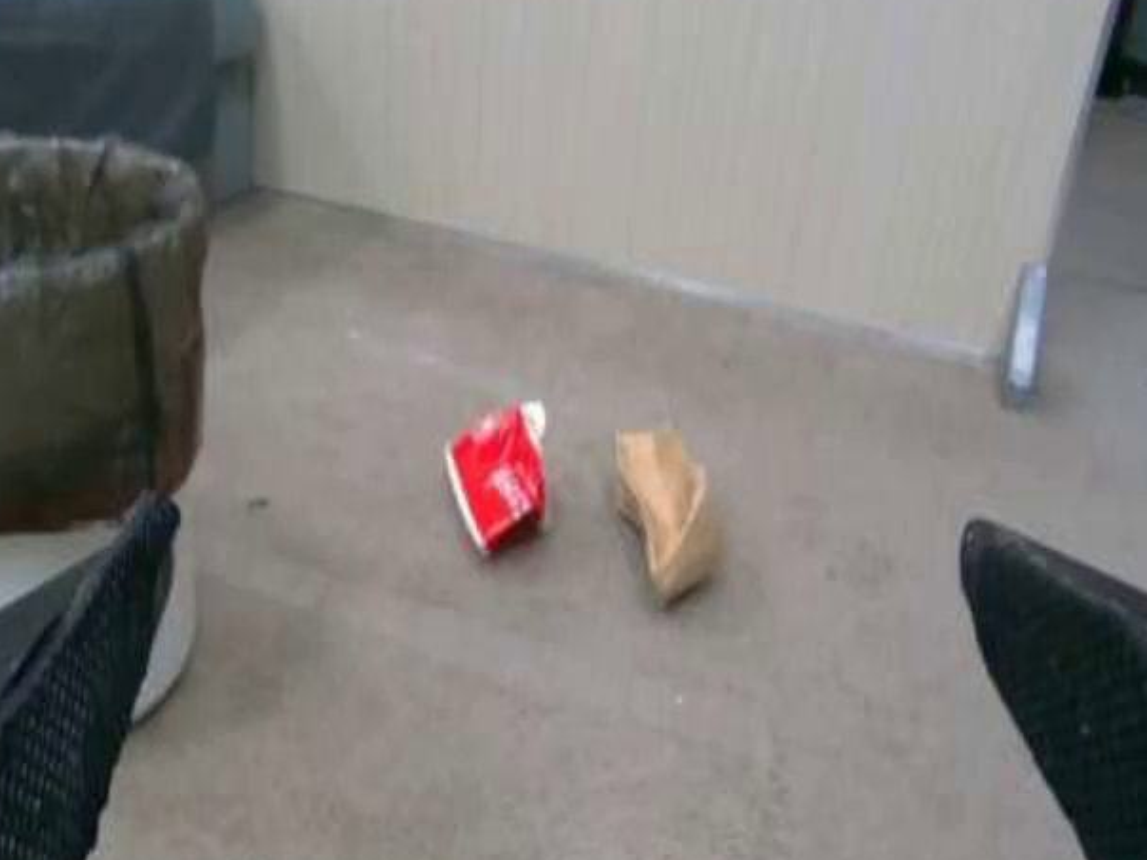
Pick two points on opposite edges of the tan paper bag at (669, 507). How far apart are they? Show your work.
True span ≈ 6.8 cm
Edges: (635, 523), (706, 492)
Span in pixels = √((706 - 635)² + (523 - 492)²) = 77 px
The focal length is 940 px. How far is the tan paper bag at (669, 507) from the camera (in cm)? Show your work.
Depth = focal length × true span / span in pixels = 940 × 6.8 / 77 = 83.0 cm
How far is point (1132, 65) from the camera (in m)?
3.461
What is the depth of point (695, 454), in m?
1.035
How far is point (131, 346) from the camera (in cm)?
52.8
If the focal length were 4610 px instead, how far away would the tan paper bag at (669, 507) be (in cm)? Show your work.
Depth = focal length × true span / span in pixels = 4610 × 6.8 / 77 = 407.1 cm
